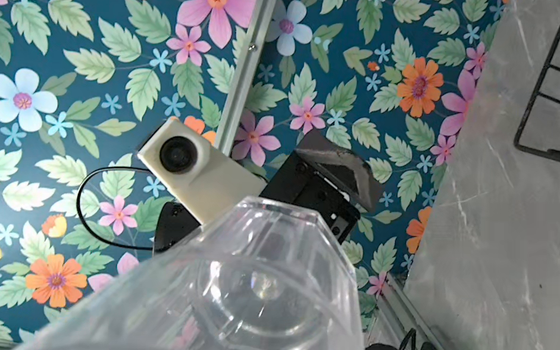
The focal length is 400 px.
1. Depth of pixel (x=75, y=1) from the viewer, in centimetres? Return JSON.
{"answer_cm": 70.6}
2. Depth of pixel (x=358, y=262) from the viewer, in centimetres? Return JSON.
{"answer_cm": 80.1}
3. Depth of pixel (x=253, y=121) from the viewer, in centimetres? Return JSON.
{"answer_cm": 74.5}
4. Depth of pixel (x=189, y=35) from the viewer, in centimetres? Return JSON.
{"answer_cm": 71.7}
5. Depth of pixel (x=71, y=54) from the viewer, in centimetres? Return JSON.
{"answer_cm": 71.9}
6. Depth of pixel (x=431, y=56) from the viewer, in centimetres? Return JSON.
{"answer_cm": 73.0}
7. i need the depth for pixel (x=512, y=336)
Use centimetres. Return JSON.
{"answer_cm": 42.3}
